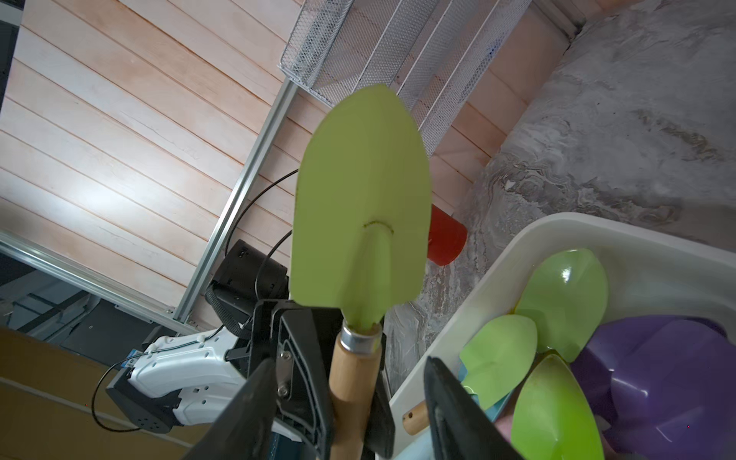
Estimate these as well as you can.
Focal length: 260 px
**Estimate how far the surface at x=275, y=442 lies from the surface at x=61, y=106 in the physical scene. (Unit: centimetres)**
Just about 76.2 cm.

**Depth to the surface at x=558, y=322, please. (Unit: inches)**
Looks like 9.8 in.

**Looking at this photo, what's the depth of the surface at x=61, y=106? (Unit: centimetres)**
53.6 cm or so.

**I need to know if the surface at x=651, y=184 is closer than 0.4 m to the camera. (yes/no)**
yes

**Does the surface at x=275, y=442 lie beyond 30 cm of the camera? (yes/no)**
yes

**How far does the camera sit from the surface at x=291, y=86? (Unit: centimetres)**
53.4 cm.

